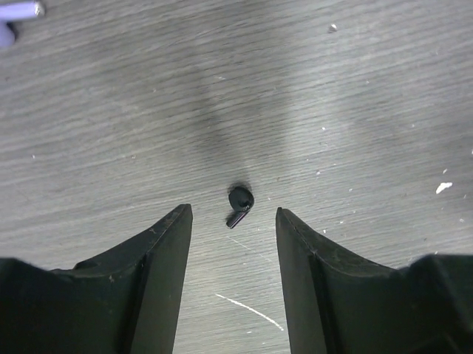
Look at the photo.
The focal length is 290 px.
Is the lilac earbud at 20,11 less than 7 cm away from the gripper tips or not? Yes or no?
no
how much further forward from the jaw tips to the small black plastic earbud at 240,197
2.4 cm
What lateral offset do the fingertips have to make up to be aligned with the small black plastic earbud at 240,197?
right: 0.5 cm
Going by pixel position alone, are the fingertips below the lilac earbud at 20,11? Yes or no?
yes
